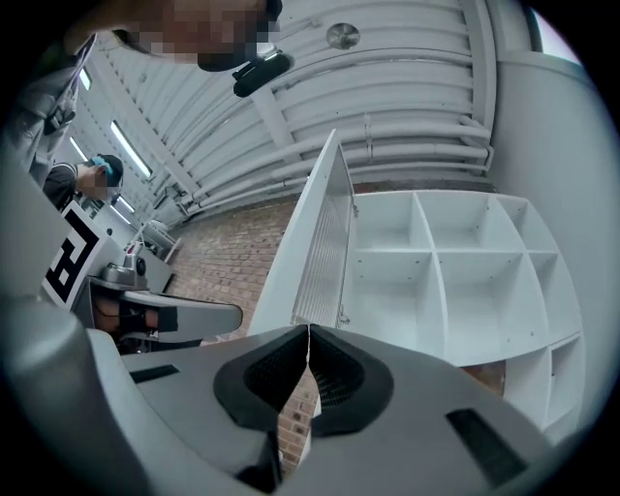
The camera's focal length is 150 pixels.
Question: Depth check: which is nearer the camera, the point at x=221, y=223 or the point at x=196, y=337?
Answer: point at x=196, y=337

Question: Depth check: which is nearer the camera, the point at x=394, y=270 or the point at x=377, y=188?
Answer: point at x=394, y=270

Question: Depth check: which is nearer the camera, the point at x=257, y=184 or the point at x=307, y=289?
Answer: point at x=307, y=289

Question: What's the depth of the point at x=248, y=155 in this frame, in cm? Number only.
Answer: 156.5

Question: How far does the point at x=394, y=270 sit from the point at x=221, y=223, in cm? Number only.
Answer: 199.4

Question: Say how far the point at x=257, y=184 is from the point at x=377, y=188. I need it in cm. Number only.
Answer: 121.6

